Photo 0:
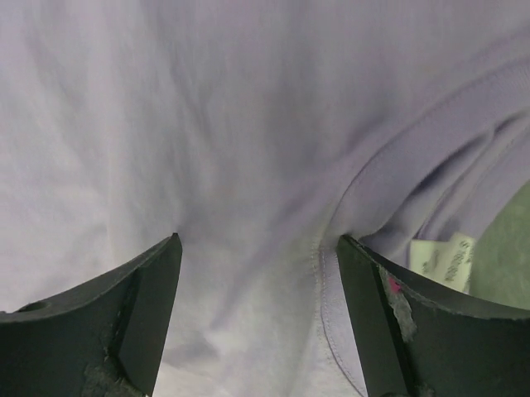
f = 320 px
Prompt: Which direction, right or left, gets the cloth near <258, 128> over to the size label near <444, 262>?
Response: Right.

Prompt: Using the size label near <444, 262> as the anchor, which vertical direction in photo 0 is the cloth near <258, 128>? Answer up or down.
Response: Up.

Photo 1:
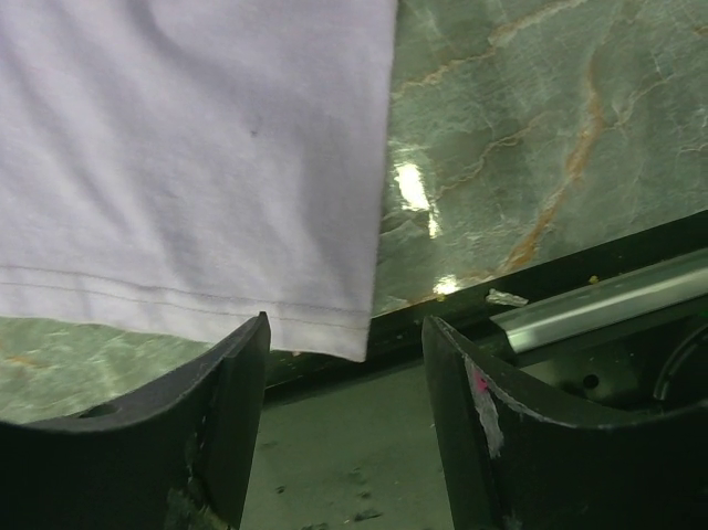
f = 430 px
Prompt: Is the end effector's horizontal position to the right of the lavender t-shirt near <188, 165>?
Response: Yes.

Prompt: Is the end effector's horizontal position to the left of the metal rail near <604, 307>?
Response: Yes.

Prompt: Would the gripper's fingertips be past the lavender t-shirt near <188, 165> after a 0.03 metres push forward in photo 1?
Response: No.

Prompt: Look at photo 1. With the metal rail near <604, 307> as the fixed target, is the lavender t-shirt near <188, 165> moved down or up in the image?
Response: Down.

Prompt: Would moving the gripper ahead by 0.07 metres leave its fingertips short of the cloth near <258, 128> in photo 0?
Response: No.

